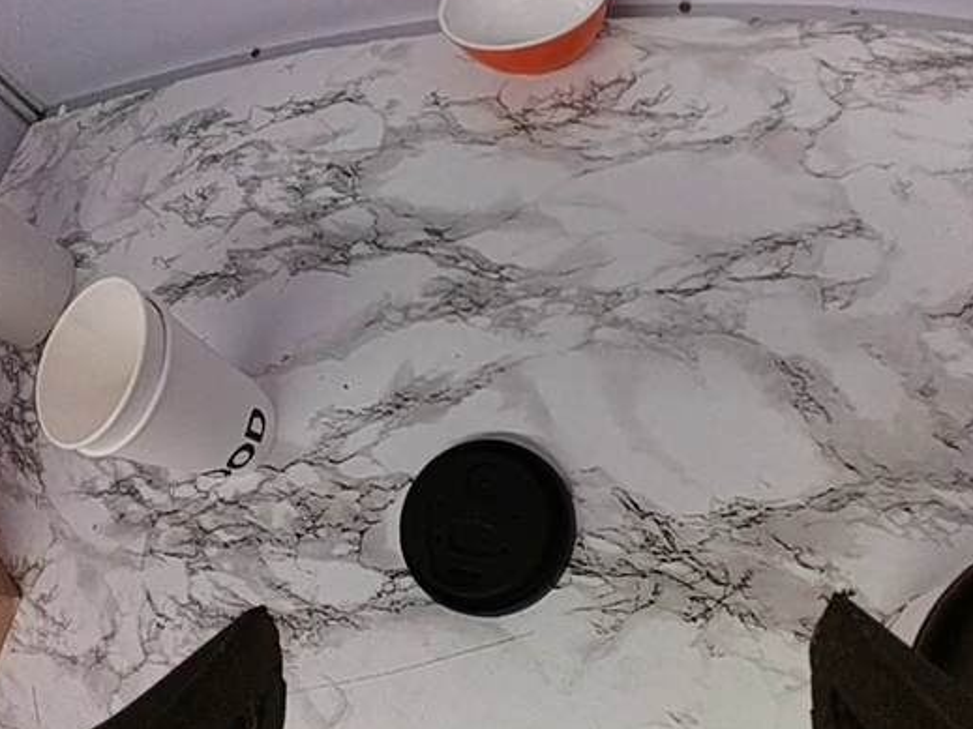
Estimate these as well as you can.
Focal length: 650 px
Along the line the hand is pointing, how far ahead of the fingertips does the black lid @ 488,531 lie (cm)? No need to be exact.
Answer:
About 16 cm
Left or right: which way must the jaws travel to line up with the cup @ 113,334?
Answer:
Left
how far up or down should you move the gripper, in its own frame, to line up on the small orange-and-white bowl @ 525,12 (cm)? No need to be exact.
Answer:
Up 10 cm
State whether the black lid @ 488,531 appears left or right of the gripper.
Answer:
Left
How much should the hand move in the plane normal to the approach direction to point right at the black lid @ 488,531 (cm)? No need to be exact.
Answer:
Left 3 cm / down 13 cm
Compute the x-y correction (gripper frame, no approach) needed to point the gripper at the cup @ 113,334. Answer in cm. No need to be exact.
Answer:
Left 23 cm / down 4 cm
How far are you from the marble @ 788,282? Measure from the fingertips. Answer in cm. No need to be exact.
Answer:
About 28 cm
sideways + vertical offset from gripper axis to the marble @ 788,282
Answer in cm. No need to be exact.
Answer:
Right 13 cm / down 4 cm
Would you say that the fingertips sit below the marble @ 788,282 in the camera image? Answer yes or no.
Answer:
Yes
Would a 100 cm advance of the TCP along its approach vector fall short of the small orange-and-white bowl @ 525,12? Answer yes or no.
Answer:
No
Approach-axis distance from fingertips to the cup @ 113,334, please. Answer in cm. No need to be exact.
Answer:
About 20 cm
